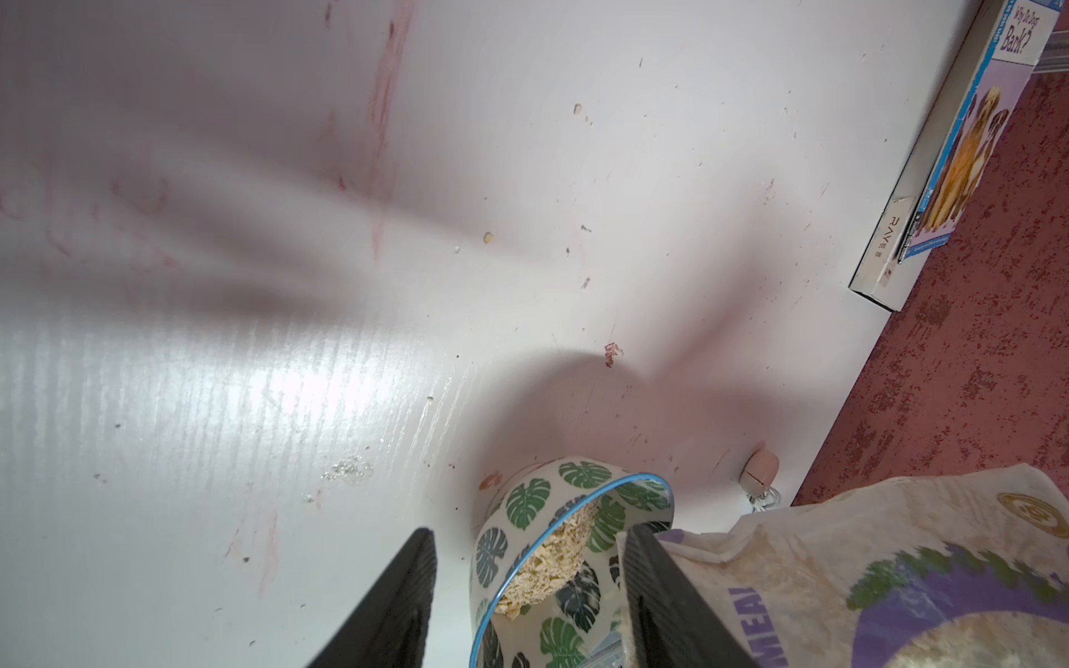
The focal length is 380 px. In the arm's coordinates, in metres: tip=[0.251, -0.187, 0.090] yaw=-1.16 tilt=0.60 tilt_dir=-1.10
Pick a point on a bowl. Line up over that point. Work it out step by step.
Bowl: pixel (520, 520)
Spot straight below the gripper: (422, 392)
Error right in the image ~ 0.022 m
Error up in the image ~ -0.047 m
Image right, in the arm's axes = (cos(yaw), sin(yaw)) = (cos(-1.16), sin(-1.16)) = (0.399, -0.917)
Image up, in the arm's axes = (-sin(yaw), cos(yaw)) = (0.917, 0.399)
Move = error right * image right + error up * image up = 0.022 * (0.399, -0.917) + (-0.047) * (0.917, 0.399) = (-0.034, -0.039) m
New position = tip + move = (0.251, -0.187) + (-0.034, -0.039) = (0.217, -0.226) m
Length of the move = sqrt((-0.034)**2 + (-0.039)**2) = 0.052 m
Lined up already (within 0.02 m)? 0.052 >= 0.02, so no
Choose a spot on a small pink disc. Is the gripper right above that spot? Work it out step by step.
Small pink disc: pixel (761, 468)
Spot straight below the gripper: (422, 392)
Error right in the image ~ 0.339 m
Error up in the image ~ -0.208 m
Image right, in the arm's axes = (cos(yaw), sin(yaw)) = (cos(-1.16), sin(-1.16)) = (0.399, -0.917)
Image up, in the arm's axes = (-sin(yaw), cos(yaw)) = (0.917, 0.399)
Move = error right * image right + error up * image up = 0.339 * (0.399, -0.917) + (-0.208) * (0.917, 0.399) = (-0.055, -0.394) m
New position = tip + move = (0.251, -0.187) + (-0.055, -0.394) = (0.196, -0.581) m
Length of the move = sqrt((-0.055)**2 + (-0.394)**2) = 0.398 m
Lined up (within 0.02 m)? 0.398 >= 0.02, so no
